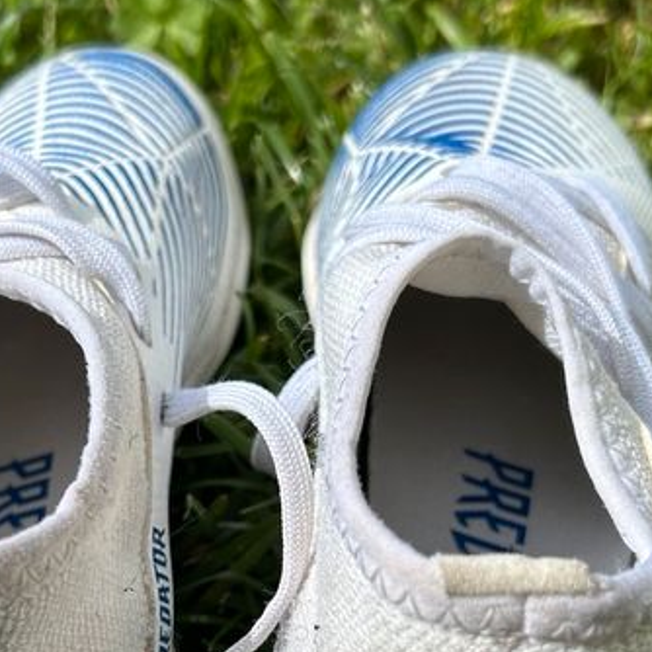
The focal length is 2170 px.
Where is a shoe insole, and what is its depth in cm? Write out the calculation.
Location: (479, 440)
Endpoints: (395, 307), (592, 570)
Apparent span = sqrt((592 - 395)^2 + (570 - 307)^2) = 329 px
Physical span ≈ 6.4 cm
Depth = focal length * physical span / apparent span = 2170 * 6.4 / 329 = 42.2 cm
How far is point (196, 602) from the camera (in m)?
0.45
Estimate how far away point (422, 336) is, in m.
0.42
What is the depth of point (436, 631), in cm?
32.1
